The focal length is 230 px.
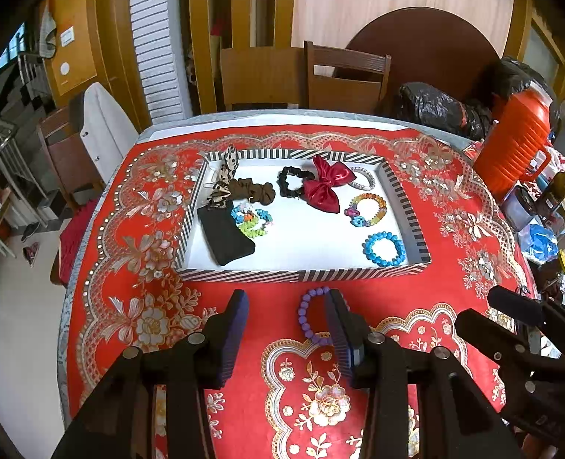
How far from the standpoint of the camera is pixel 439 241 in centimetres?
32.2

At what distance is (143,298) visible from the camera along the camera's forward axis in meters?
0.25

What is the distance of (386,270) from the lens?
0.26 m

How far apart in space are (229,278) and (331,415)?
0.20 meters

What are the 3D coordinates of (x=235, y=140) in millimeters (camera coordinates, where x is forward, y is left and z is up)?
(462, 103, 195)

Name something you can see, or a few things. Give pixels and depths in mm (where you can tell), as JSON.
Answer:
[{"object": "red bow", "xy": [326, 188], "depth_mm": 355}, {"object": "blue bead bracelet", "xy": [383, 249]}, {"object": "black pouch", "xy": [224, 234], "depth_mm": 282}, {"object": "orange ribbed jug", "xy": [516, 144]}, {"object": "purple bead bracelet", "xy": [303, 315]}, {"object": "striped tray", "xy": [298, 275], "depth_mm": 256}]

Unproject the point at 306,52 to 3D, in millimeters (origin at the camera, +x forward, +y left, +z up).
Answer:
(684, -87, 688)

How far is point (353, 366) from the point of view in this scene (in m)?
0.07

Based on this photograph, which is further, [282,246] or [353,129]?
[353,129]

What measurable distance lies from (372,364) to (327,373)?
0.603ft

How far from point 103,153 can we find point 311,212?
86.8 centimetres

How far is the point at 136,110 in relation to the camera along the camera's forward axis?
84.3 centimetres

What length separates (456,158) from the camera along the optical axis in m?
0.42

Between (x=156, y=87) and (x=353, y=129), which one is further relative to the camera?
(x=156, y=87)

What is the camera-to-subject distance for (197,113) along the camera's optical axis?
3.693ft

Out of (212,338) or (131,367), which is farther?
(212,338)

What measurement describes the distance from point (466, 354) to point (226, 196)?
40.7cm

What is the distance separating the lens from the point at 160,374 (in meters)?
0.06
